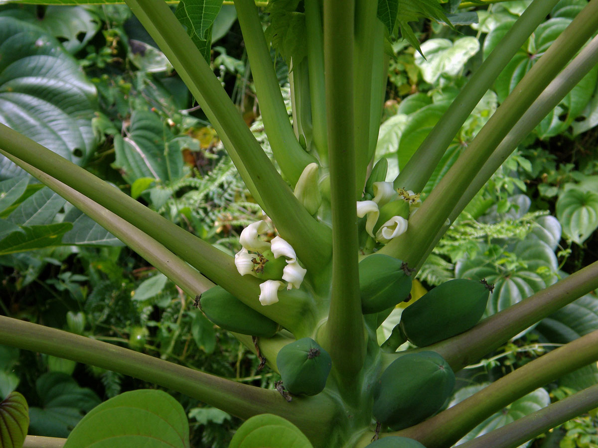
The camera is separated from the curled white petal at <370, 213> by 0.605 m.
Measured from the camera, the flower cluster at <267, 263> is 0.579 m away.
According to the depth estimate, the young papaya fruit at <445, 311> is 0.581 m from the camera.
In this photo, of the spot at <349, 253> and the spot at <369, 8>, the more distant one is the spot at <369, 8>.
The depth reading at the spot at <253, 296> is 0.581 m.
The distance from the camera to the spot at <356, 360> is 0.570 m.
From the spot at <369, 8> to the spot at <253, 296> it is 0.253 m.
